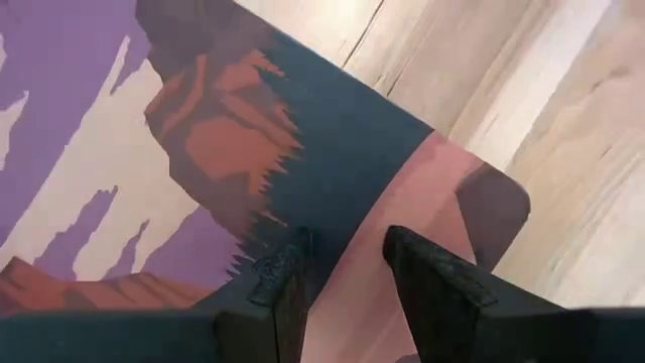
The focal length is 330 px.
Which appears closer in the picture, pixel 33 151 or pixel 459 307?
pixel 459 307

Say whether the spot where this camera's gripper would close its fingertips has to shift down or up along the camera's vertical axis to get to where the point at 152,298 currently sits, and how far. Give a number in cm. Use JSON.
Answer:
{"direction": "down", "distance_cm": 2.0}

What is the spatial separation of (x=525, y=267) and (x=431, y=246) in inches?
2.56

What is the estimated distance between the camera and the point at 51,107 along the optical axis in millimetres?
115

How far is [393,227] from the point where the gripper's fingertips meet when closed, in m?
0.014

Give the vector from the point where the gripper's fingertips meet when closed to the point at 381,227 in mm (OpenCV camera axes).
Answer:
(10, -4, 5)

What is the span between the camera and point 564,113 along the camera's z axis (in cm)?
12.5

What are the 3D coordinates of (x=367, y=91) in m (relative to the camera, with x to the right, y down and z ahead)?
(0.016, -0.034, 0.120)

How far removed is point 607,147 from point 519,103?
0.123 ft

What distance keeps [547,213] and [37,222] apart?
7.51 inches

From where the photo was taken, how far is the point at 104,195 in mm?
113

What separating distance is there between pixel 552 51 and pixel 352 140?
8.7 centimetres

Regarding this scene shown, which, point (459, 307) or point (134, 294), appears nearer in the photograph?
point (459, 307)

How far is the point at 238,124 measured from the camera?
0.371 feet

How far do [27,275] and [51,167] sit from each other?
0.131 ft

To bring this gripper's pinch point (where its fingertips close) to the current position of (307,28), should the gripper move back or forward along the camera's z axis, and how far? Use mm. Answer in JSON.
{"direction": "forward", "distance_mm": 20}

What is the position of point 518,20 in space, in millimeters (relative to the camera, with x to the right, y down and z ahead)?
(75, -64, 126)

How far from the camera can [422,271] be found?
81 mm

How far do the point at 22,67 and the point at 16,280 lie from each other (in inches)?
3.00

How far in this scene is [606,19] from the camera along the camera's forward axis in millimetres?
124

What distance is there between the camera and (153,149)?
0.111m

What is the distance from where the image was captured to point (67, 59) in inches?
4.49

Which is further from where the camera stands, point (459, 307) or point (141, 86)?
point (141, 86)

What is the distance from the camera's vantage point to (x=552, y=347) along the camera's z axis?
0.042 meters

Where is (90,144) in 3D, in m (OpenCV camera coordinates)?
(-0.083, -0.014, 0.114)
